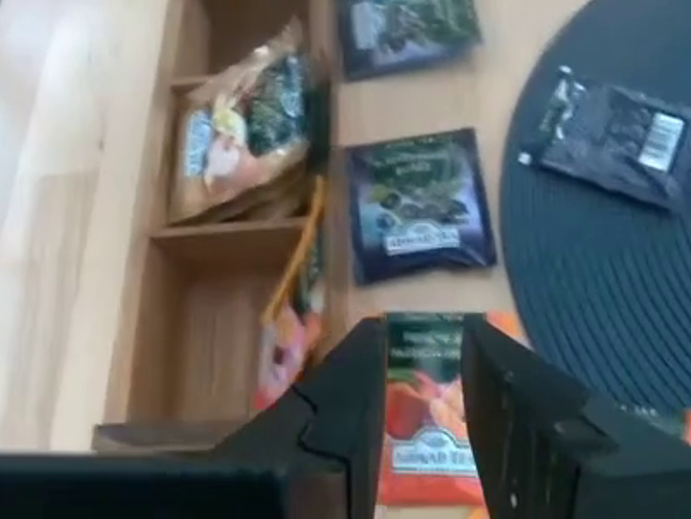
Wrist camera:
Question: Starting your eye at the beige sachet at (241, 119) in the image and moving it to the orange-red sachet at (423, 428), does your gaze move left or right?
a) right
b) left
Answer: a)

Question: Starting at the middle of the photo, does the path to the beige sachet at (241, 119) head towards or away from the right border?
a) towards
b) away from
Answer: b)

Question: If a level laser beam moves downward across the image from its top, which of the beige sachet at (241, 119) or the orange-red sachet at (423, 428) does it cross first?
a) the beige sachet
b) the orange-red sachet
Answer: a)

